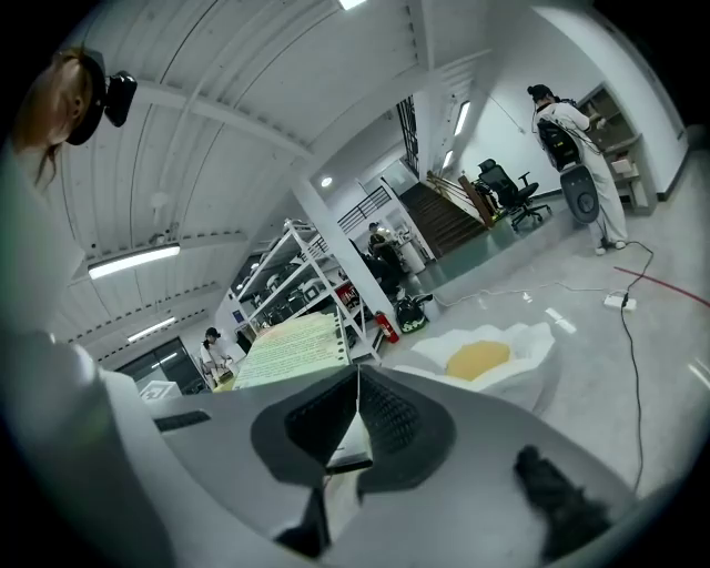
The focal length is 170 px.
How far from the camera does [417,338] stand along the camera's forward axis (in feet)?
6.570

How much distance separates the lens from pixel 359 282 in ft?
8.039

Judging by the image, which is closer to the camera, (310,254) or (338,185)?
(310,254)

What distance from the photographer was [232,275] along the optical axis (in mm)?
3720

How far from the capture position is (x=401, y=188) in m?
8.265

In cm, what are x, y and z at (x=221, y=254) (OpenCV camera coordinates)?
(-302.9, -63.9, 306.2)

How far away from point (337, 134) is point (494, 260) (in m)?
2.808

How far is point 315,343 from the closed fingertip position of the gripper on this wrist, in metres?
0.166

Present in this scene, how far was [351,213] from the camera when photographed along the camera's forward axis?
860.8cm

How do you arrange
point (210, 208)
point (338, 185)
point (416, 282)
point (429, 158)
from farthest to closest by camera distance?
point (338, 185) > point (429, 158) > point (416, 282) > point (210, 208)

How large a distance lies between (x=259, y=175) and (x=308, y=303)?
210.8cm

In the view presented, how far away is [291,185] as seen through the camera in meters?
2.404

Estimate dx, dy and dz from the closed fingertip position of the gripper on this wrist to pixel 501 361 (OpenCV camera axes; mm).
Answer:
(774, 363, 578)

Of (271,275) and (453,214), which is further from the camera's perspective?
(453,214)

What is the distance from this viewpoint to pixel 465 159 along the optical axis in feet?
13.951

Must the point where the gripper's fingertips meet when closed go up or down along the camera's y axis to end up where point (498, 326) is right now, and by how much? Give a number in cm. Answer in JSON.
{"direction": "down", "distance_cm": 34.2}

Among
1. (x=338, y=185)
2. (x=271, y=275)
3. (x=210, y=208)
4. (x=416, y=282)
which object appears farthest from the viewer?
(x=338, y=185)

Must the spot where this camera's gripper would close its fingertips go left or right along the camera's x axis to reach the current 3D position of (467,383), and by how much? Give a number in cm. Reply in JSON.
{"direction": "right", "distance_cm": 40.1}

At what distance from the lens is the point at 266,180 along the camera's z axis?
2.252 m

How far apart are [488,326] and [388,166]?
9.740 m

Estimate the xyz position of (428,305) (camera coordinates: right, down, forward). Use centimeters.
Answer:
(92.4, 29.2, 209.8)

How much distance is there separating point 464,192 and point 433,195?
227.3 cm

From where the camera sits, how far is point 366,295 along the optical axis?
8.026 feet

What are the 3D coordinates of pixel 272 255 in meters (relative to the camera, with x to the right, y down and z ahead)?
(-1.232, -0.398, 2.220)

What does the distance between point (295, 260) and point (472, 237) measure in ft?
13.231

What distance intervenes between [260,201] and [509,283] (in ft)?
13.060

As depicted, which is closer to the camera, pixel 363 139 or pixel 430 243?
pixel 430 243
